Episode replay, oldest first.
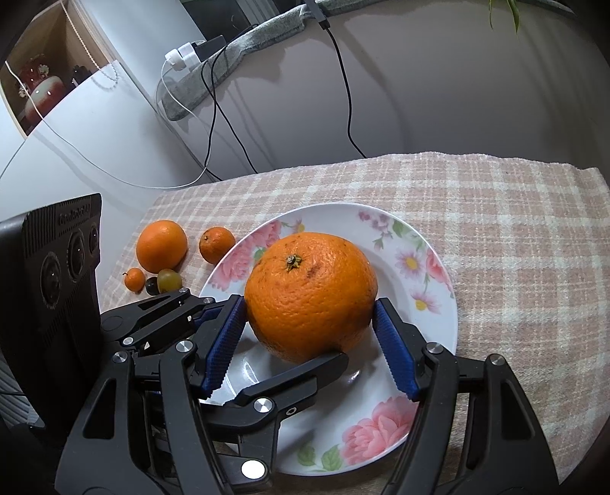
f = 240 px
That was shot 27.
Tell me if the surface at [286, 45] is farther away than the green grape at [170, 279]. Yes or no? yes
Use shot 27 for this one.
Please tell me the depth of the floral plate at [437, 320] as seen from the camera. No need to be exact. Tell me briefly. Somewhere near 10 centimeters.
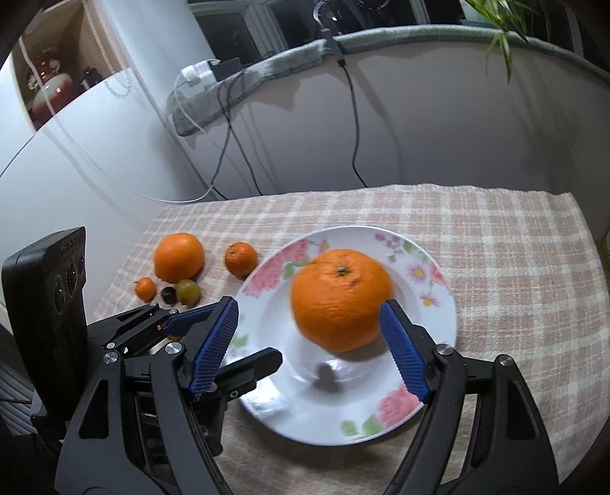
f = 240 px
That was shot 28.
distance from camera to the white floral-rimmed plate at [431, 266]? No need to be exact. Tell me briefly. That's 16 centimeters.
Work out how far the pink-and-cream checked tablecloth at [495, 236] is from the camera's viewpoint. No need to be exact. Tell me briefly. Maybe 18 centimeters.
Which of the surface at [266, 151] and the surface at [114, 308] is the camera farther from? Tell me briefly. The surface at [266, 151] is further away.
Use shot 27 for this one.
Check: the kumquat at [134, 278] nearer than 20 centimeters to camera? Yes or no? no
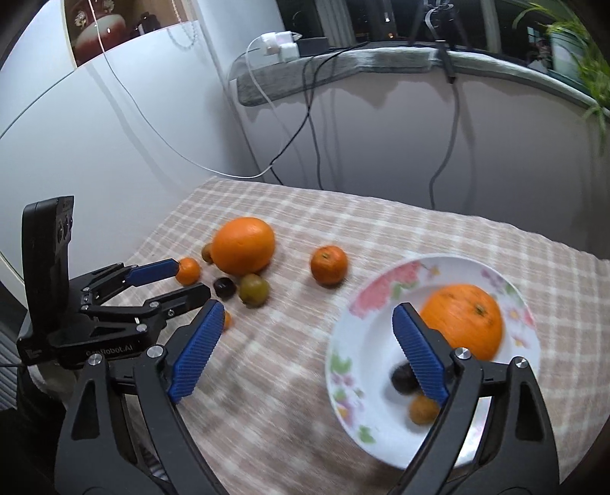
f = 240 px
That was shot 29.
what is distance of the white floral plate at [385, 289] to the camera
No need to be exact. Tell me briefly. I'd say 19 centimeters.
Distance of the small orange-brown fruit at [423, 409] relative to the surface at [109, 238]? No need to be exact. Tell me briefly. Approximately 52 centimeters.
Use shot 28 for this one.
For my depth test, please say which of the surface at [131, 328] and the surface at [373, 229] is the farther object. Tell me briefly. The surface at [373, 229], by depth.
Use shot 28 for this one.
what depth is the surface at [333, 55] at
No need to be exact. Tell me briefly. Estimated at 28 centimeters.
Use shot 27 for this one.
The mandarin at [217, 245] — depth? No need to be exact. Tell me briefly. 22 centimeters or so.
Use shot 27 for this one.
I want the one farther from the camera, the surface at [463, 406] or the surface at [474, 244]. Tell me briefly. It's the surface at [474, 244].
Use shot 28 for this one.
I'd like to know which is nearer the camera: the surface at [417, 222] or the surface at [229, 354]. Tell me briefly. The surface at [229, 354] is closest.
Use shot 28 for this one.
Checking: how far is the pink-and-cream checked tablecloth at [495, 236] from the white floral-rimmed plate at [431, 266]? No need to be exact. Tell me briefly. Around 10 centimeters, point to point.
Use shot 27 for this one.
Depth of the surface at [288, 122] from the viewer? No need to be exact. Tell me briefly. About 40 centimeters from the camera.
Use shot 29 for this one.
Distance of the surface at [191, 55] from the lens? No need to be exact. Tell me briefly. Maybe 35 centimeters.
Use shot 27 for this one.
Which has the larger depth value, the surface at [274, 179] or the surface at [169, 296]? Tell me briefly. the surface at [274, 179]
